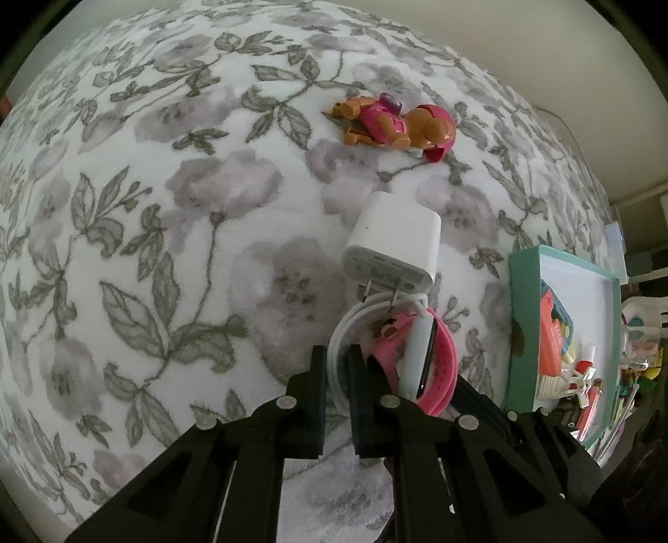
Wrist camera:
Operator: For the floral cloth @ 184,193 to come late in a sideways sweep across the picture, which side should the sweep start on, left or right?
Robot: right
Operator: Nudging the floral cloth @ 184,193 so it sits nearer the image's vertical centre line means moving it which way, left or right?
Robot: right
